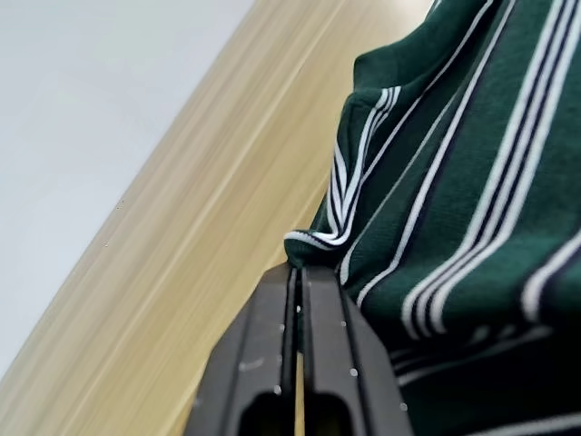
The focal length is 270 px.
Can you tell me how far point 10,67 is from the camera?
370mm

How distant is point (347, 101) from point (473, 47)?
0.048 meters

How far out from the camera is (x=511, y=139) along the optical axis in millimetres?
73

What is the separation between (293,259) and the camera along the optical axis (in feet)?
0.272

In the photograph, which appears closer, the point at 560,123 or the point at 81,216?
the point at 560,123

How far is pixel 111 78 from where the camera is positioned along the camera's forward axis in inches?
17.38

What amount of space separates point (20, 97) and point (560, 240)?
59.1cm

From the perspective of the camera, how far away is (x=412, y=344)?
67mm

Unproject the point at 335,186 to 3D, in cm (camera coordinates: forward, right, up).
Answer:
(9.7, 1.5, 1.7)

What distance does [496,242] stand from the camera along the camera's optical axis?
0.066 metres

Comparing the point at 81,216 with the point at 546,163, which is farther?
the point at 81,216

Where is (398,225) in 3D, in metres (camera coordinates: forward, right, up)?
(0.083, 0.032, 0.003)

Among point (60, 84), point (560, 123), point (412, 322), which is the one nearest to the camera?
point (412, 322)

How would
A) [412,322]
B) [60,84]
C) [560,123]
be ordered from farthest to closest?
[60,84]
[560,123]
[412,322]

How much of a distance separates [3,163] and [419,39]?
0.549 metres

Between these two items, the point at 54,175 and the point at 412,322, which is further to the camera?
the point at 54,175

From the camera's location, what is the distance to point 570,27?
0.257 feet

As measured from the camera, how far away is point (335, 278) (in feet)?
0.232

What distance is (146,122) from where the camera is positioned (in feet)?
1.600

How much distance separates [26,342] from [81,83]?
43.5 cm

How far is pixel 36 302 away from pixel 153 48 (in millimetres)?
461

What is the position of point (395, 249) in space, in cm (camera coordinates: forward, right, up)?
(8.2, 3.0, -0.4)

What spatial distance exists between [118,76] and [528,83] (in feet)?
1.815
